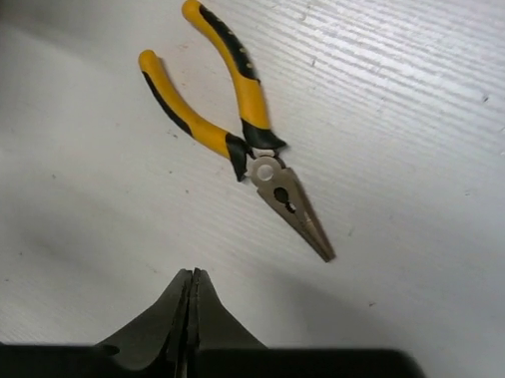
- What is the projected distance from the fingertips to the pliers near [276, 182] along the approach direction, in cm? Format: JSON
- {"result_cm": 7.7}
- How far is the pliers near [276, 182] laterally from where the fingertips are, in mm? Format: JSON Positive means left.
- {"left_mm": -43}
